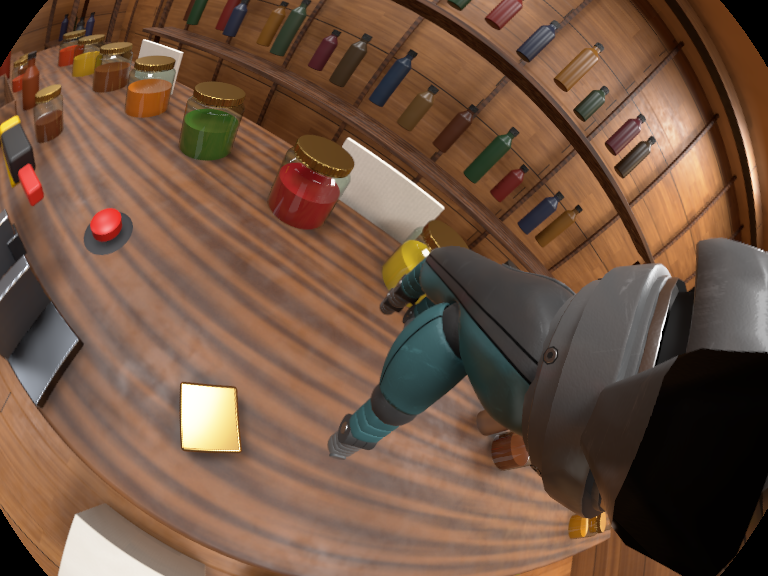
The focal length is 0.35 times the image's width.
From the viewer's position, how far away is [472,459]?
1.575 feet

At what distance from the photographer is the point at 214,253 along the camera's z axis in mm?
419

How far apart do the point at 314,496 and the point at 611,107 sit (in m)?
2.570

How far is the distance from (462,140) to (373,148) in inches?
27.24

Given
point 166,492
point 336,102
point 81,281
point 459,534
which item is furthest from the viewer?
point 336,102

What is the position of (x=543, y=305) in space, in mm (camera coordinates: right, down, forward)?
(41, 4, 60)

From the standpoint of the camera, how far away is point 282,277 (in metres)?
0.483

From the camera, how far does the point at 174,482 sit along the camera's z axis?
198 millimetres

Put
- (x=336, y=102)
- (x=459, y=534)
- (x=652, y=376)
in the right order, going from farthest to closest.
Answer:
1. (x=336, y=102)
2. (x=459, y=534)
3. (x=652, y=376)

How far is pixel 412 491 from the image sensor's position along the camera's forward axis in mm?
373

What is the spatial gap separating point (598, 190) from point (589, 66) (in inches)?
49.75

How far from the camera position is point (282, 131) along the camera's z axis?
1932 millimetres

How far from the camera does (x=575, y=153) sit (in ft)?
4.678

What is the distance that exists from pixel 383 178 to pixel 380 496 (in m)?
0.707

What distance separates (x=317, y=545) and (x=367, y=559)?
8.8 centimetres

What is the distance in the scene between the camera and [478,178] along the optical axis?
119.5 cm

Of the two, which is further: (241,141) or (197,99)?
(241,141)

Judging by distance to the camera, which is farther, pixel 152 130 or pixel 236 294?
pixel 152 130

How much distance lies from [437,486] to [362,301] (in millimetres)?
412

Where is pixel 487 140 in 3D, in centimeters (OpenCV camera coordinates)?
(76.0, -108.3, 165.2)

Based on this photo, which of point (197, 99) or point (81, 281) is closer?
point (81, 281)

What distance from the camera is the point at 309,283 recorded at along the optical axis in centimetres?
51.3

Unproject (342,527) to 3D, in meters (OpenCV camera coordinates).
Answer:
(-0.062, 0.355, 0.280)
